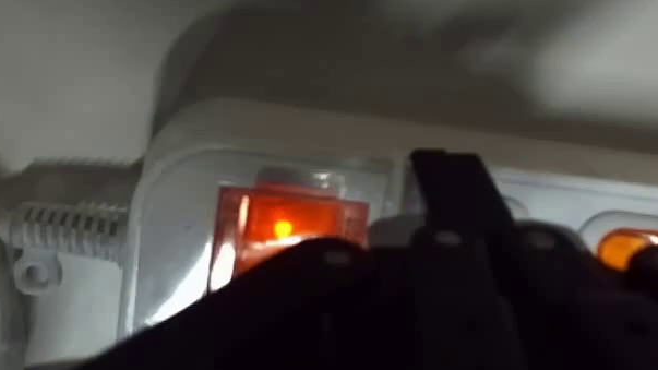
(1) Is it the spot at pixel [14, 163] or the large orange switch at pixel [290, 222] that's closer to the camera?
Solution: The closer one is the large orange switch at pixel [290, 222].
(2) Find the distance between the spot at pixel [128, 122] and the camera.
Solution: Maybe 20.5 cm.
(3) How far away does the spot at pixel [584, 187] sit from the point where this was shot?
Solution: Depth: 18.3 cm.
